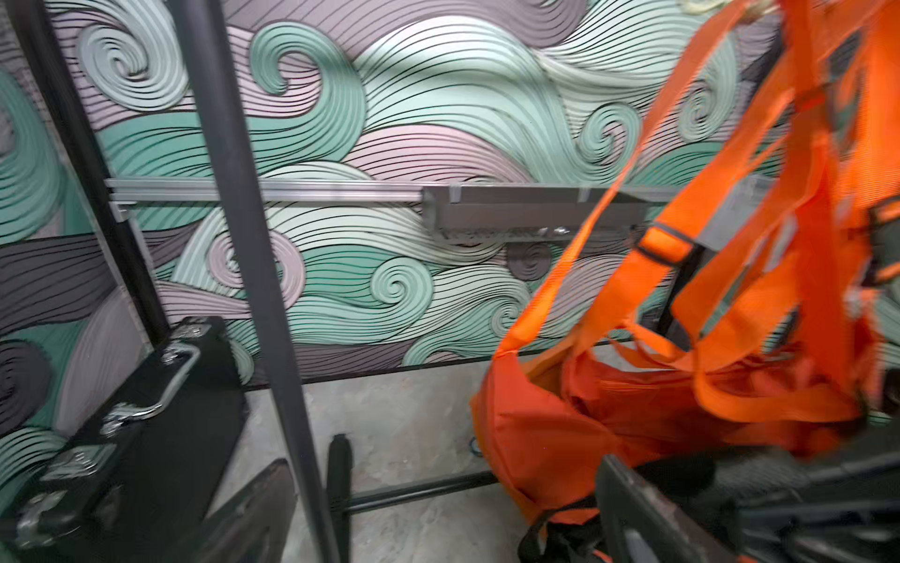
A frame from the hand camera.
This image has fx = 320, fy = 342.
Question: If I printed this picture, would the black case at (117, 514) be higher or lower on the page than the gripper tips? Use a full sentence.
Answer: In the picture, the black case at (117, 514) appears lower than the gripper tips.

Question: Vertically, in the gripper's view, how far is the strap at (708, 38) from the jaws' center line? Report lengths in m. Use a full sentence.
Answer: Seen from the wrist camera, the strap at (708, 38) sits off the gripper axis vertically, at 0.133 meters up.

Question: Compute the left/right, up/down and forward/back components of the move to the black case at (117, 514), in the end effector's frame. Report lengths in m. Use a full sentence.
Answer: The hand-frame displacement from the fingertips to the black case at (117, 514) is 0.306 meters left, 0.223 meters down and 0.111 meters forward.

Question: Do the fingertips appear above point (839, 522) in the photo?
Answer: Yes.

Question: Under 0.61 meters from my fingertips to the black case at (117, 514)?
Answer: yes

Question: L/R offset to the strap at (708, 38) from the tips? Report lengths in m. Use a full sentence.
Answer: The left-right offset of the strap at (708, 38) with respect to the end effector is 0.178 meters right.

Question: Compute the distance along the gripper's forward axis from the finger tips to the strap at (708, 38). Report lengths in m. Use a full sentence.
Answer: Along where the gripper points, the separation between its tips and the strap at (708, 38) is 0.199 meters.

